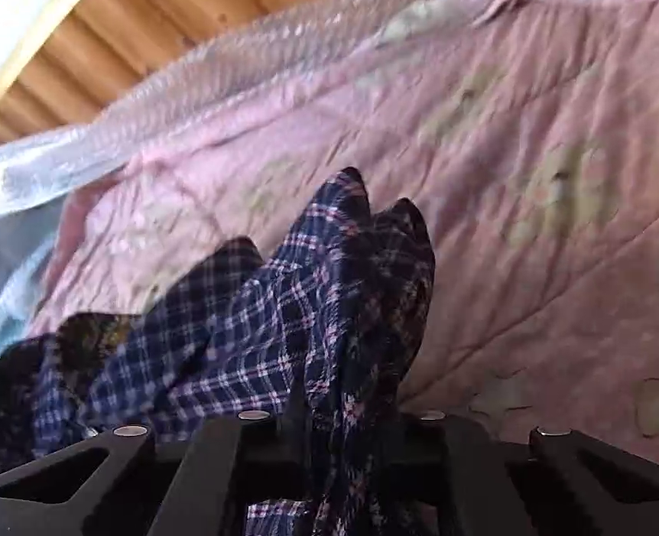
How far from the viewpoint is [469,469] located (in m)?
0.080

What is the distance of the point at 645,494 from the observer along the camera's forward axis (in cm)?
6.8

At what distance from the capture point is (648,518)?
0.193 feet

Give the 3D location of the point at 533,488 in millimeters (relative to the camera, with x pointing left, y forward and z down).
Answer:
(-32, 81, 35)

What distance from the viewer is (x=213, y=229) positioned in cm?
48.9

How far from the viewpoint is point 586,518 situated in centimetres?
6.3

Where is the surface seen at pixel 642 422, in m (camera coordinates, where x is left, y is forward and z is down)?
(-0.122, 0.191, 0.059)

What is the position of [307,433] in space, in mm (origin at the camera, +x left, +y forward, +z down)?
(4, 101, 31)

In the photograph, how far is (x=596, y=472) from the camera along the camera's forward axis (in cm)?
7.7

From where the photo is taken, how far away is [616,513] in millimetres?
62

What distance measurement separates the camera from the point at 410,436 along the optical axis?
100mm

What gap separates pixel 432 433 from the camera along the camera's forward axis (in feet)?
0.324
